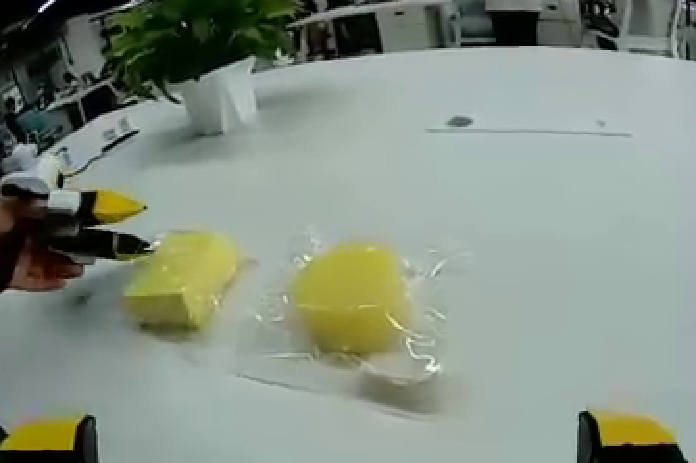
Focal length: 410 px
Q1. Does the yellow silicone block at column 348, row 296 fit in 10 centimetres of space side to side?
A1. Yes

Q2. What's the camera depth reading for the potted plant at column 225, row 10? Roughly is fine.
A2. 62 centimetres

